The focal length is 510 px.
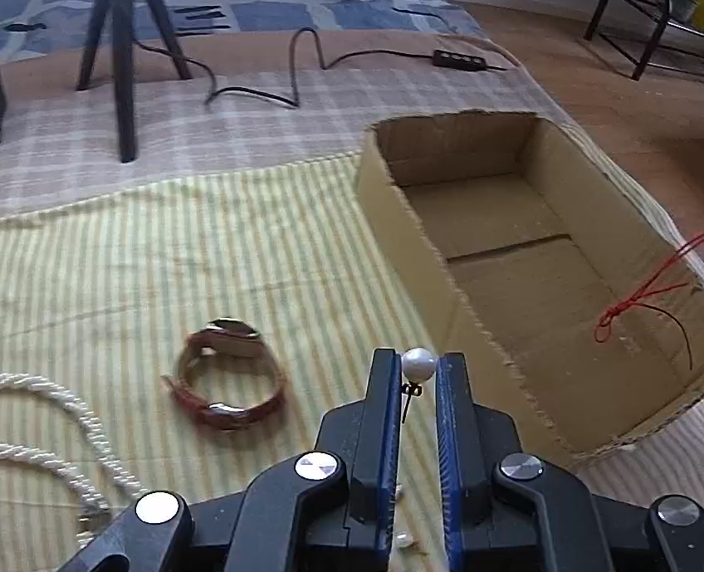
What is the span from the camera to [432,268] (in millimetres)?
277

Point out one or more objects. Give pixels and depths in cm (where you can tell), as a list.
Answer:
- open cardboard box (404, 212): 29.2 cm
- brown bracelet (230, 386)
- rope pearl necklace (22, 436)
- pearl earring (417, 365)
- cord (616, 310)

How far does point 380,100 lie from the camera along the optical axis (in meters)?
0.485

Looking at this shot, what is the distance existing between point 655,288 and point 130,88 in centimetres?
43.5

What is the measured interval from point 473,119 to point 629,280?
0.173 meters

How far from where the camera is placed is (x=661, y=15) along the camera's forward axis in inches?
53.66

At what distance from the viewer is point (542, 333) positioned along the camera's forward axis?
1.051 ft

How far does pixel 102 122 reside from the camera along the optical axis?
0.402m

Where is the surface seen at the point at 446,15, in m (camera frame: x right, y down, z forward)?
(0.143, -0.430, 0.725)

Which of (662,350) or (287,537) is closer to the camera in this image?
(287,537)

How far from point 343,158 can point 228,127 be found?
10.6 cm

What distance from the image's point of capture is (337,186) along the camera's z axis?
1.277 feet

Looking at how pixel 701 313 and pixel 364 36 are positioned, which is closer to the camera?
pixel 701 313

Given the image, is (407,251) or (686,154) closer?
(407,251)

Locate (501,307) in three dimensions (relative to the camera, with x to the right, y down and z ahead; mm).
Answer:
(98, 15, 331)

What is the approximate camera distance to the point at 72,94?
16.59 inches

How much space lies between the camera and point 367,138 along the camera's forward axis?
1.076 feet

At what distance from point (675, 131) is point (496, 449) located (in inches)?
65.68
